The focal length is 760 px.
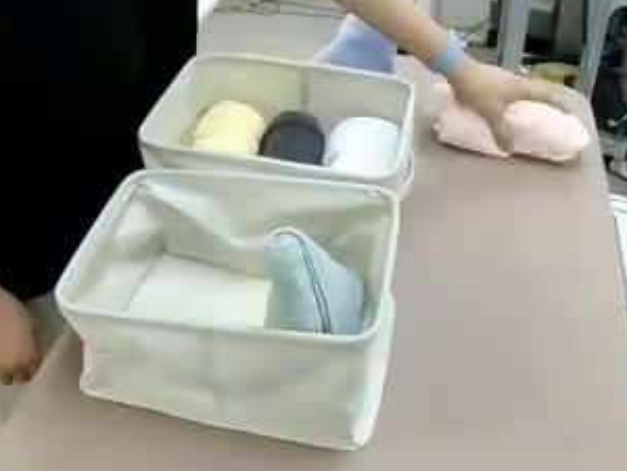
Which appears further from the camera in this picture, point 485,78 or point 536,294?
point 485,78

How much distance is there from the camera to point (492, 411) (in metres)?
0.705

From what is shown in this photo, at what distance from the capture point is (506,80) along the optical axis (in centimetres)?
103.7

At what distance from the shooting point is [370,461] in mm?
652

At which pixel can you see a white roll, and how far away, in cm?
(360, 147), 87.8 cm

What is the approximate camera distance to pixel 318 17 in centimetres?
369.3

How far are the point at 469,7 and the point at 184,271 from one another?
317.8cm

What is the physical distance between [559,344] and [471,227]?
7.88 inches

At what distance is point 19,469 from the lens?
61.2cm

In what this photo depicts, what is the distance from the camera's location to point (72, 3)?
701 mm

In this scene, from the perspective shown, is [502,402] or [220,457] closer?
[220,457]

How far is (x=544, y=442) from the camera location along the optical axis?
68.1 centimetres

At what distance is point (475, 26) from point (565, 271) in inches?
110.69

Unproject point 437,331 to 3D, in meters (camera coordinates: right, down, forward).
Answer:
(0.131, 0.097, 0.780)

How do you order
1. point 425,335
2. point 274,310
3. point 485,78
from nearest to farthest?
point 274,310 < point 425,335 < point 485,78

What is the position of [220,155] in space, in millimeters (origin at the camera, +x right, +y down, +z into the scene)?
(-94, -82, 772)

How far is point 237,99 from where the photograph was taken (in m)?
0.964

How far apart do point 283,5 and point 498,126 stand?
298.9cm
